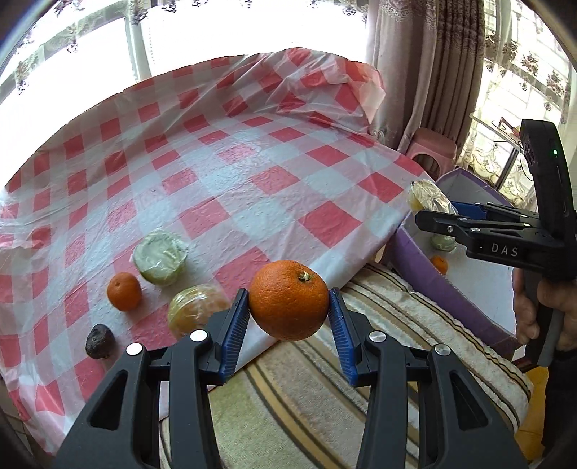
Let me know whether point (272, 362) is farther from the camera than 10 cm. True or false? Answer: True
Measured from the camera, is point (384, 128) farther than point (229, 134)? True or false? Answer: True
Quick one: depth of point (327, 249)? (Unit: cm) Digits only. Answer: 23.3
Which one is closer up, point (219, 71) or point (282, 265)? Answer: point (282, 265)
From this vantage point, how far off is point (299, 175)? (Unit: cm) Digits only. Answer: 31.7
